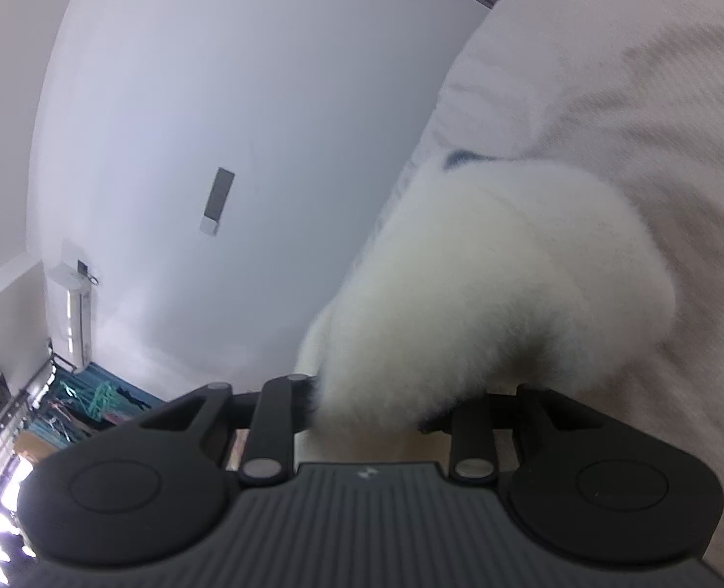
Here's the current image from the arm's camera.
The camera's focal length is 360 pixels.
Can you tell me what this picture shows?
A tilted view from a black gripper shows a fluffy, plush-looking object between its jaws, with wrinkled fabric on the right, a pale wall behind and some clutter at the lower left.
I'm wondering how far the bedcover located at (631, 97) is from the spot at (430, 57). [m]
~1.270 m
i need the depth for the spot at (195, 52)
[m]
~1.087 m
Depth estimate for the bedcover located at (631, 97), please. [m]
~0.094 m
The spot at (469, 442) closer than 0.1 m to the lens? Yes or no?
yes
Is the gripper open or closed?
Open, around the fluffy object
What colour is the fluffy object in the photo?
The fluffy object is creamy white.
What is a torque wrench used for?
A torque wrench is used to tighten a bolt or nut to a set torque.
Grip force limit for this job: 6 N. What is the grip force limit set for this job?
6 N
